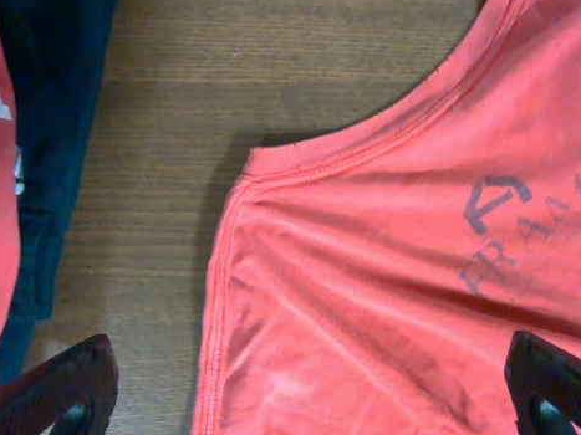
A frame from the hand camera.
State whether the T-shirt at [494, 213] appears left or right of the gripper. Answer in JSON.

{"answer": "right"}

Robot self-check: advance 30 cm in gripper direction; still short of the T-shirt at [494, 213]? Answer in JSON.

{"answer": false}

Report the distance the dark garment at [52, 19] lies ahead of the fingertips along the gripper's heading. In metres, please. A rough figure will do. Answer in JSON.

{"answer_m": 0.12}

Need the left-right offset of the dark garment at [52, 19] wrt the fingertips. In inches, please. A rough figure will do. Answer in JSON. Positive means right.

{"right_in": -4}

